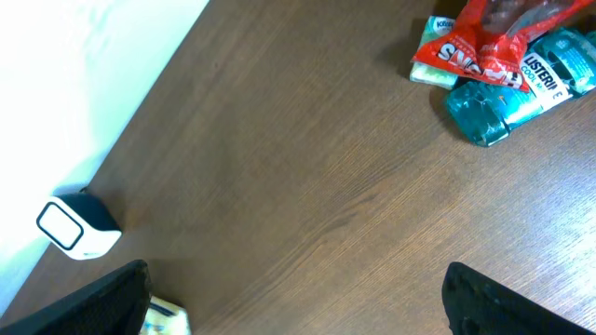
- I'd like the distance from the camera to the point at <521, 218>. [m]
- About 0.354 m
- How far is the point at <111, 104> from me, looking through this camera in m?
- About 0.541 m
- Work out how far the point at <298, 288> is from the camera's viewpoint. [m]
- About 0.460 m
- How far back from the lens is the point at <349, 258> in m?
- About 0.430 m
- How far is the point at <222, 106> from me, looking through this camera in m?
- About 0.508 m
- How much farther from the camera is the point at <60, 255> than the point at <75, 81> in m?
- About 0.207 m
